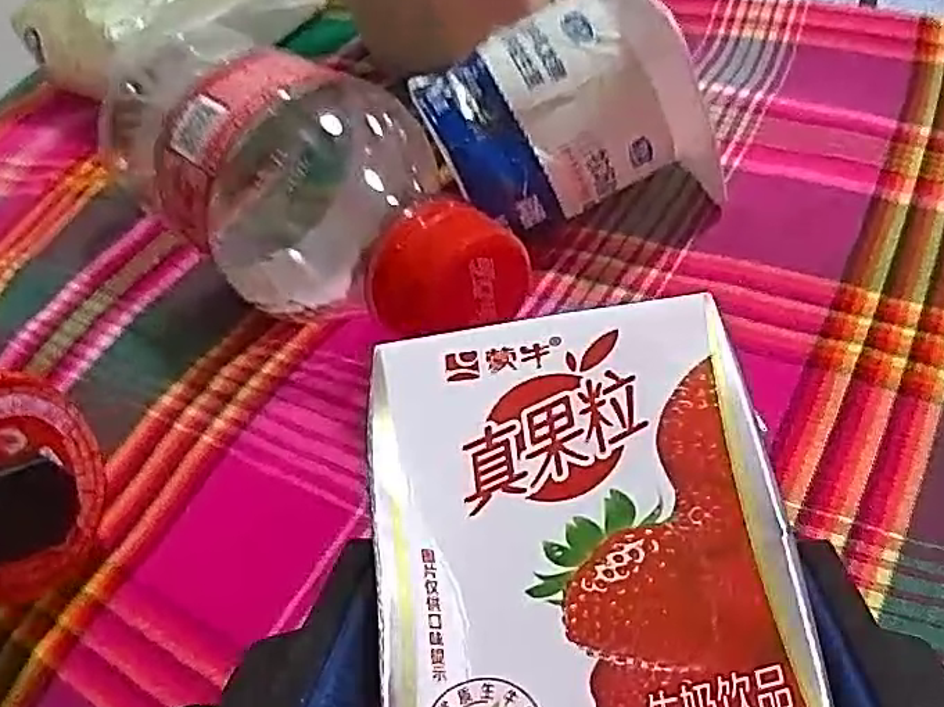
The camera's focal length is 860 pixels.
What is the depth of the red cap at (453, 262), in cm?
16.7
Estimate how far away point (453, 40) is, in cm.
27.4
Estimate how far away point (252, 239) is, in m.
0.179
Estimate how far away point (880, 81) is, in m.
0.243
